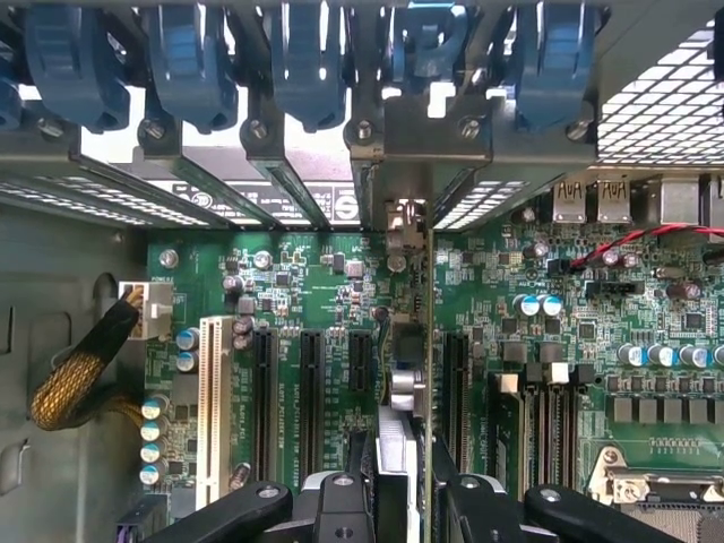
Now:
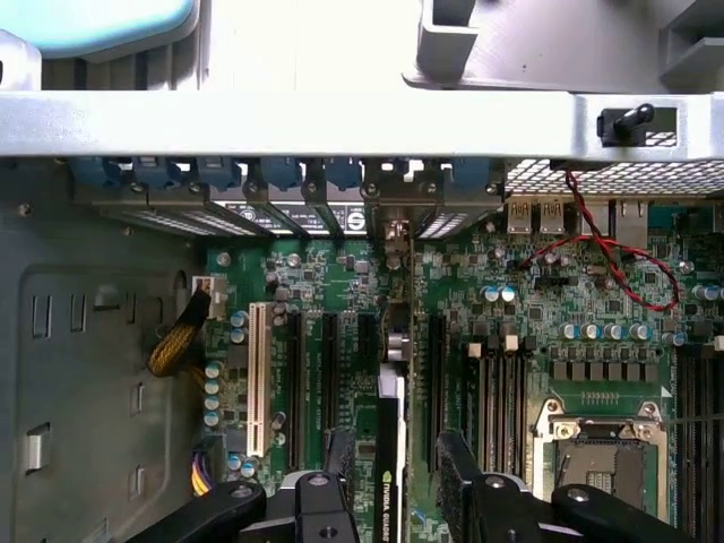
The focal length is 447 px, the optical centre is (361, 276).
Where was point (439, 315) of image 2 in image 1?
[458, 333]
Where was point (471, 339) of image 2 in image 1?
[501, 367]
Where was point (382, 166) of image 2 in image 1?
[383, 92]
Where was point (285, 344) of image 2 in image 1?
[251, 372]
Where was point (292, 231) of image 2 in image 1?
[260, 221]
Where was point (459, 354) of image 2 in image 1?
[485, 386]
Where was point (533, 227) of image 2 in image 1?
[587, 215]
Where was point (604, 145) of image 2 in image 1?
out of view
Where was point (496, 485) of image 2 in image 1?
on the gripper
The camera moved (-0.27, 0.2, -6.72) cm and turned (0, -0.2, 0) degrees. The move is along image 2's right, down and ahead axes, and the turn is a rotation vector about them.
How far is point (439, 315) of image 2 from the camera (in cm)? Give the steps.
In image 1: (458, 333)
Lens distortion: small
Without the rotation = (458, 333) rotated by (0, 0.2, 0) degrees = (460, 333)
Disparity in x = 460 - 439 = 21 px
Pixels from centre = 460 - 361 = 99 px
Depth = (focal length * move right - pixels from centre * move ahead) / disparity = (447 * (-0.27) - 99 * (-6.72)) / 21 = (-120.69 - (-665.28)) / 21 = 544.59 / 21 = 25.9 cm
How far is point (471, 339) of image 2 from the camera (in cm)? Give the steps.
In image 1: (501, 367)
Lens distortion: small
Without the rotation = (501, 367) rotated by (0, 0.2, 0) degrees = (503, 367)
Disparity in x = 503 - 471 = 32 px
Pixels from centre = 503 - 361 = 142 px
Depth = (focal length * move right - pixels from centre * move ahead) / disparity = (447 * (-0.27) - 142 * (-6.72)) / 32 = (-120.69 - (-954.24)) / 32 = 833.55 / 32 = 26.0 cm
